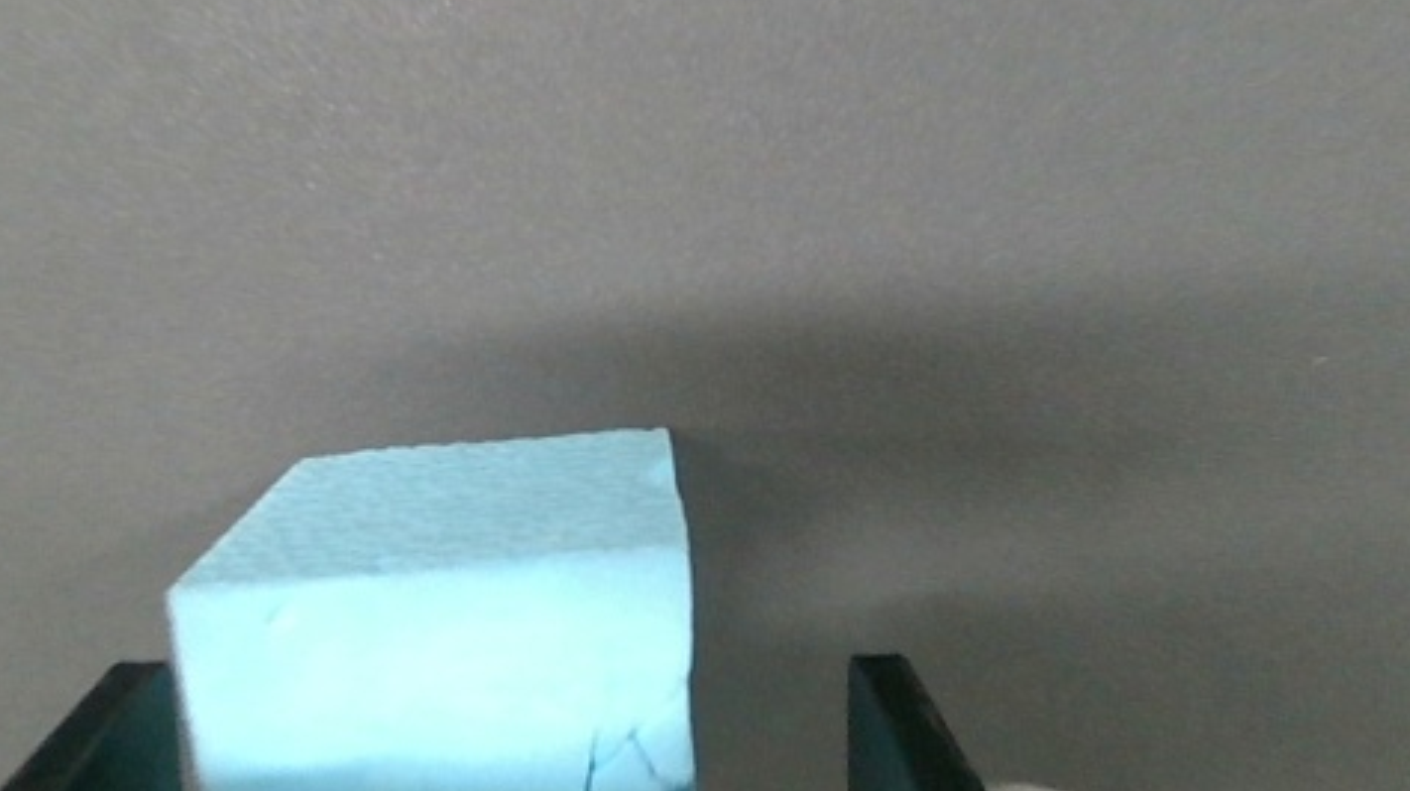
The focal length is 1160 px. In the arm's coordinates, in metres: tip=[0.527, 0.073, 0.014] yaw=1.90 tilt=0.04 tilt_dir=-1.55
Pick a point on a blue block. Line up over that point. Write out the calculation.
Blue block: at (438, 640)
Spot straight below the gripper: (517, 734)
Error right in the image ≈ -0.004 m
Error up in the image ≈ 0.029 m
Image right, in the arm's axes = (cos(yaw), sin(yaw)) = (cos(1.90), sin(1.90)) = (-0.323, 0.946)
Image up, in the arm's axes = (-sin(yaw), cos(yaw)) = (-0.946, -0.323)
Move = error right × image right + error up × image up = -0.004 × (-0.323, 0.946) + 0.029 × (-0.946, -0.323) = (-0.026, -0.013) m
Goal = tip + move = (0.527, 0.073) + (-0.026, -0.013) = (0.501, 0.060) m
Distance to move = √((-0.026)² + (-0.013)²) = 0.029 m
Lined up already (within 0.02 m)? 0.029 ≥ 0.02, so no
